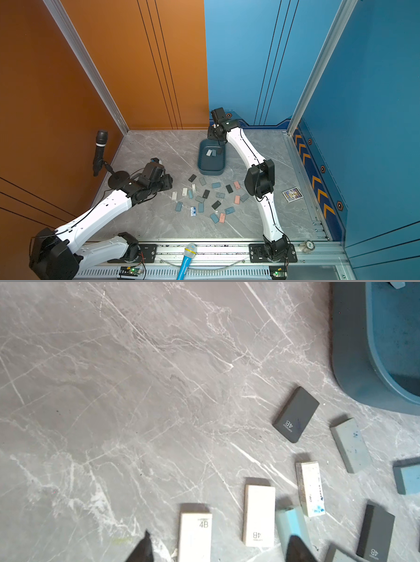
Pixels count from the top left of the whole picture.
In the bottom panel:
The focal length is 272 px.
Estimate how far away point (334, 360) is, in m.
0.265
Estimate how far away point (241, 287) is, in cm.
27.2
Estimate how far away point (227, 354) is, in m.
0.254
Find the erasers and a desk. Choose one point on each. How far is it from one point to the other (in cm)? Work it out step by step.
Erasers: pixel (194, 546), depth ≈ 20.6 cm
Desk: pixel (53, 327), depth ≈ 22.0 cm
Offset in the image plane ≈ 19.6 cm
Depth offset = 22.0 - 20.6 = 1.4 cm
Total distance = √(offset in the image plane² + depth offset²) = √(19.6² + 1.4²) = 19.6 cm
